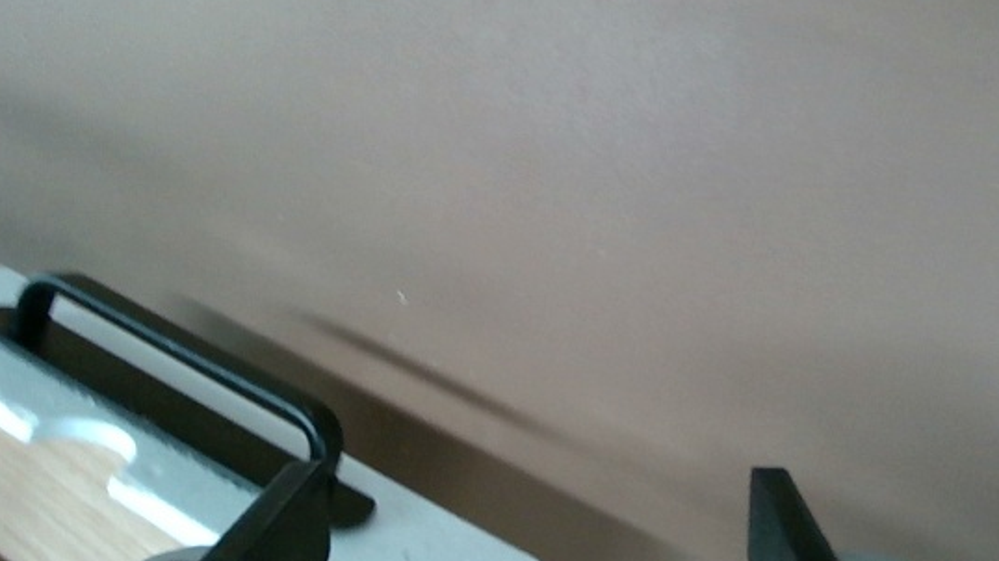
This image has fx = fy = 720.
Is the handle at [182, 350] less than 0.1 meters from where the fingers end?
no
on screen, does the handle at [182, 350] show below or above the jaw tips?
above
